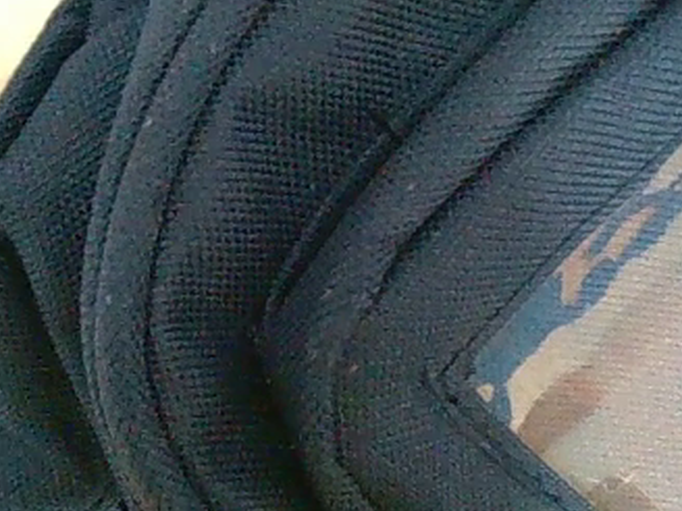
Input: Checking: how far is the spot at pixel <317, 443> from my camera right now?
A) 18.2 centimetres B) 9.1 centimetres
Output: B
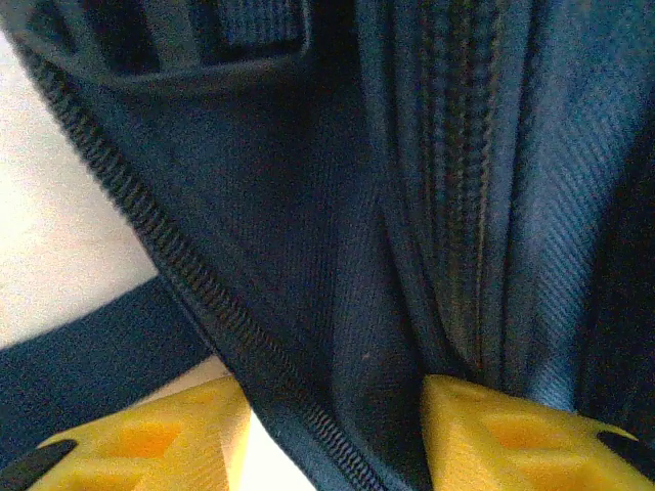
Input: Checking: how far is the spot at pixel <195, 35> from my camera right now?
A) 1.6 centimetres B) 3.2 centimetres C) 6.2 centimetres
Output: C
